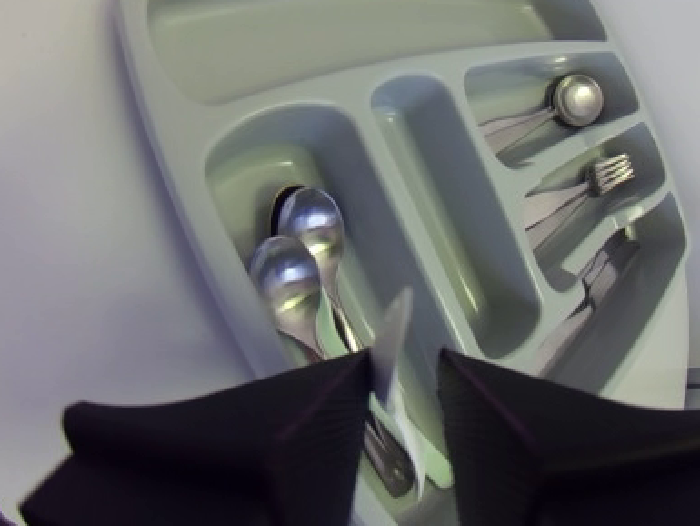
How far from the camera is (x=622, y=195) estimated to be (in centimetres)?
28.3

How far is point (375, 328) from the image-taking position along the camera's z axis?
0.174 m

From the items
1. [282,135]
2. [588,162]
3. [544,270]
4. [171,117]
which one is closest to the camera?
[171,117]

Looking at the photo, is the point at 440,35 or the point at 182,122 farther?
the point at 440,35

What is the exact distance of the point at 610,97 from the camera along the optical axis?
0.280 meters

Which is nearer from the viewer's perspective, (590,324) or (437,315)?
(437,315)

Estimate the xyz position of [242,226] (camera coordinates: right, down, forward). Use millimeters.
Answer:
(-42, -14, 156)

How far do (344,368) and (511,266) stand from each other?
11.9 cm

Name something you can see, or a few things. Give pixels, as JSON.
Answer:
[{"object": "slim silver utensil handle", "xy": [397, 330]}]

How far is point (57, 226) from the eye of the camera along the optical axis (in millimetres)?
125

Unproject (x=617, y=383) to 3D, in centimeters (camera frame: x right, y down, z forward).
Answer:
(15.0, 7.1, 19.4)

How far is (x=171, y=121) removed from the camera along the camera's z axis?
11.9cm

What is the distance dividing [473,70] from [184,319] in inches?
6.50

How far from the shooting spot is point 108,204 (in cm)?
13.5

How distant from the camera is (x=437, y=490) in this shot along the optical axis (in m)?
0.173

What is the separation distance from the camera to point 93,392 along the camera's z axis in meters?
0.123

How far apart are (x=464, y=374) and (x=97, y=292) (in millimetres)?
127

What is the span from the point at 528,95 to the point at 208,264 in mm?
256
